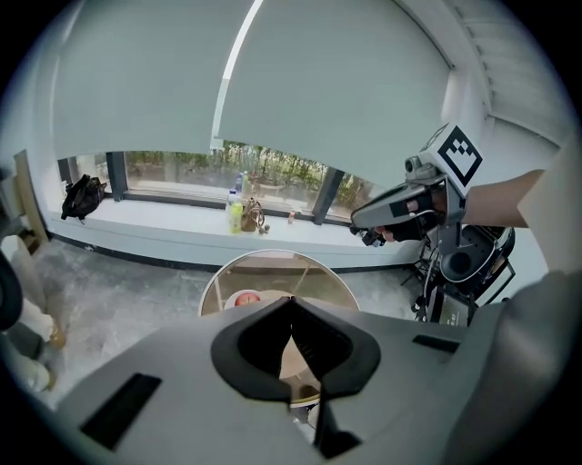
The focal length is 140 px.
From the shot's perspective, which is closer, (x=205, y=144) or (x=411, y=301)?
(x=205, y=144)

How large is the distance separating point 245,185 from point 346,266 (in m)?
1.265

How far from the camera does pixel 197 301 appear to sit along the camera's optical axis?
0.811 metres

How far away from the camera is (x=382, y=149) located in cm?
91.6

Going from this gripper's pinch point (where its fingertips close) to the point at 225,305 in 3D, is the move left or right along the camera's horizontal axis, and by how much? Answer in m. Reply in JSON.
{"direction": "left", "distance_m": 0.238}

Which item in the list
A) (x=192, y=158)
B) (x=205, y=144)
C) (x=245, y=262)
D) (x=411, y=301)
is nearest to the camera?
(x=245, y=262)

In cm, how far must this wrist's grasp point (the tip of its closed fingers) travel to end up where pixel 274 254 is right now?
60.5

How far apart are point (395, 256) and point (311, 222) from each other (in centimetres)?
130.6

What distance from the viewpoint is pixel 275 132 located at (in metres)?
0.731

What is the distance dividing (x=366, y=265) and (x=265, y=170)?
4.866ft

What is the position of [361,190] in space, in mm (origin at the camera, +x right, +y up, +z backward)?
(748, 450, -1349)

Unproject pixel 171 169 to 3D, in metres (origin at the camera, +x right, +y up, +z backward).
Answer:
(-0.979, 0.513, -0.849)

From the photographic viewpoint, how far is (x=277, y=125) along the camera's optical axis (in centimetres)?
71.0

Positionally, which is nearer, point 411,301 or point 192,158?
point 192,158

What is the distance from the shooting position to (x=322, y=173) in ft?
3.771

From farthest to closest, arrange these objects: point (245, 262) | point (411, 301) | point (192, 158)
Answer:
point (411, 301) → point (192, 158) → point (245, 262)

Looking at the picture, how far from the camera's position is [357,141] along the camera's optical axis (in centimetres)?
84.9

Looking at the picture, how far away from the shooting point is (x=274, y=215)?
1.187 meters

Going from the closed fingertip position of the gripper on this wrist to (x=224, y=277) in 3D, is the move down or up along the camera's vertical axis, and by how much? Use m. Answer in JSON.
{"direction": "down", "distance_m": 0.131}

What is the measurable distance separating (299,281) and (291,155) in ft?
3.061

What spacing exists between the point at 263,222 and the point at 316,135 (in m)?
0.700

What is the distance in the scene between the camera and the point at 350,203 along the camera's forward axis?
4.689 ft

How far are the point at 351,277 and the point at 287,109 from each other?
5.370 feet

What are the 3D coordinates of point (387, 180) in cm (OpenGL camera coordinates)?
(91.8, 49.7, -111.2)

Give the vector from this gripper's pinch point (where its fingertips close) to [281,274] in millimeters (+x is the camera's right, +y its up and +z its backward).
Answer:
(-56, -145, -508)

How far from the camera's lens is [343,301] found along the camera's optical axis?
582 millimetres

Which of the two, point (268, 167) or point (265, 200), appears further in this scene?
point (265, 200)
